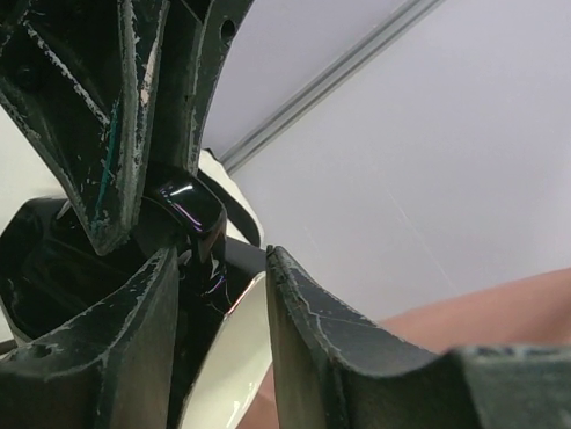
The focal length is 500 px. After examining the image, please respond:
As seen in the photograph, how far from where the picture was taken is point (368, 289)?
2.557 ft

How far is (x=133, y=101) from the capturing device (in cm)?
13.4

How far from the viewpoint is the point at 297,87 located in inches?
36.28

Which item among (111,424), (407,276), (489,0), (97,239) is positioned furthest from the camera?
(489,0)

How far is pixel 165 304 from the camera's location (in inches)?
4.40

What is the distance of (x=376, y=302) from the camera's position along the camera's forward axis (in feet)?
2.52

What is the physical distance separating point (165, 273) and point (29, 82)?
3.45 inches

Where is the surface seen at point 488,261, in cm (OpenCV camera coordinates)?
(26.9, 6.2, 70.9)

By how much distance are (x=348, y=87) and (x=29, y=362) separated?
891 millimetres

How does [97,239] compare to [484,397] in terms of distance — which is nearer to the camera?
[484,397]

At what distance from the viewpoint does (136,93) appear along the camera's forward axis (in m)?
0.13

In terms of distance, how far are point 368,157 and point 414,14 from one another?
256mm

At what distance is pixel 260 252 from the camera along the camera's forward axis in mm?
184

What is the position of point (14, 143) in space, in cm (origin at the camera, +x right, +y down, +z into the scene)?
(-28.9, -7.6, 50.0)

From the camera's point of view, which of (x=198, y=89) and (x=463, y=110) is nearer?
(x=198, y=89)

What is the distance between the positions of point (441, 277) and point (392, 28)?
0.43m

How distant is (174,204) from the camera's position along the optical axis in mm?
143

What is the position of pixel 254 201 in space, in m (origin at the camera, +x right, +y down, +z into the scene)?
(-0.062, -0.026, 0.943)

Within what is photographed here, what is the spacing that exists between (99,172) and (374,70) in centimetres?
81.7

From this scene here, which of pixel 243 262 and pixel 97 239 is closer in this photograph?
pixel 97 239

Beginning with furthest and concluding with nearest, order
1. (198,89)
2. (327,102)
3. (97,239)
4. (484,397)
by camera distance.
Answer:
(327,102), (198,89), (97,239), (484,397)

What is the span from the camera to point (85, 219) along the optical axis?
0.14 metres

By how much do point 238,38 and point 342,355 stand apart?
776 mm
